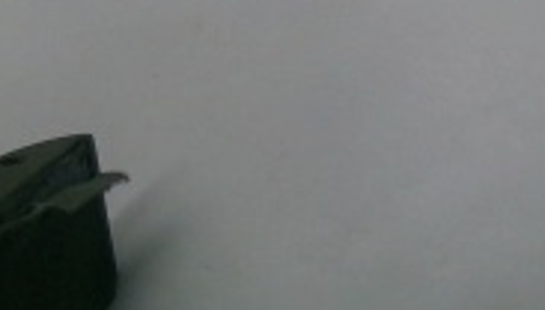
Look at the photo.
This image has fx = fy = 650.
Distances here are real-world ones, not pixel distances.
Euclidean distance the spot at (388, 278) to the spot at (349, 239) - 0.9 cm
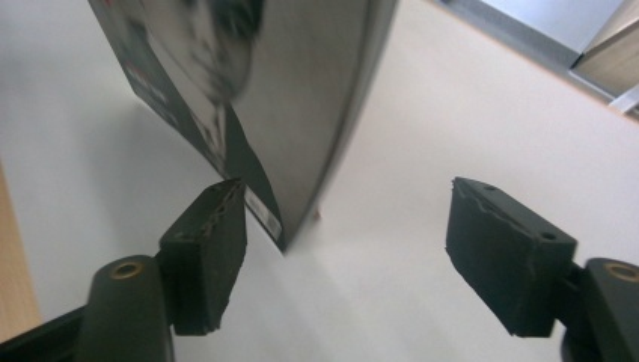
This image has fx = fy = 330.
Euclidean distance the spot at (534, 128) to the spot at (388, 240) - 20.0 cm
